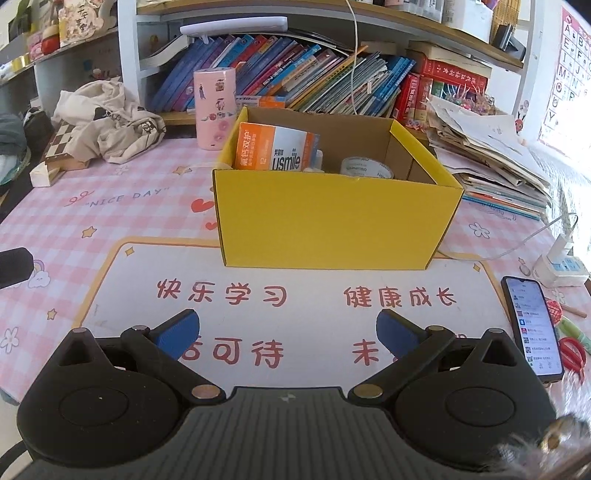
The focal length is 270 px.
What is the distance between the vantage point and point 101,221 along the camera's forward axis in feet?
1.136

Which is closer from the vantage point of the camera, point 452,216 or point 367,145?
point 452,216

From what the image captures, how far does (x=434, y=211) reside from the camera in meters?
0.243

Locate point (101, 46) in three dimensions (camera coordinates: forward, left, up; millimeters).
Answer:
(601, 643, 698)

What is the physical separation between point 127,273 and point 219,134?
1.102ft

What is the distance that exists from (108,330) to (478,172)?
608 mm

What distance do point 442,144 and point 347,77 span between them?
0.873ft

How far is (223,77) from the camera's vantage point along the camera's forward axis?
16.80 inches

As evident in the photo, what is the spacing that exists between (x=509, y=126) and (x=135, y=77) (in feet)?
2.970

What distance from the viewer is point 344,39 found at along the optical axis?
0.562 meters

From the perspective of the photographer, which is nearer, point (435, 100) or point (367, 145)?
point (367, 145)

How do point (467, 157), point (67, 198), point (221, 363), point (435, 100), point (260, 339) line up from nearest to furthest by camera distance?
point (221, 363)
point (260, 339)
point (67, 198)
point (467, 157)
point (435, 100)

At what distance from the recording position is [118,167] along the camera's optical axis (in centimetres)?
47.2

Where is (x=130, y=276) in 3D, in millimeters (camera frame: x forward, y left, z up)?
(279, 177, -34)

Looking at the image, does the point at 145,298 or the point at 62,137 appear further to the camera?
the point at 62,137

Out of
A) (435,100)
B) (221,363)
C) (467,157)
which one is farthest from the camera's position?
(435,100)

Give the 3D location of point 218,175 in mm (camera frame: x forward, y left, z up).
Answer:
(220, 56, 59)

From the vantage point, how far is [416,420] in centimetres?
4.4

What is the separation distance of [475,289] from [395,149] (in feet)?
0.772

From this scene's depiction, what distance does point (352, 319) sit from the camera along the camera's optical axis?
0.258 m

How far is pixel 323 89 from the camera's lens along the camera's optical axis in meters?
0.571

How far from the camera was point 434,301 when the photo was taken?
277 mm

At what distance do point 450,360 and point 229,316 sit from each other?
21.5 cm
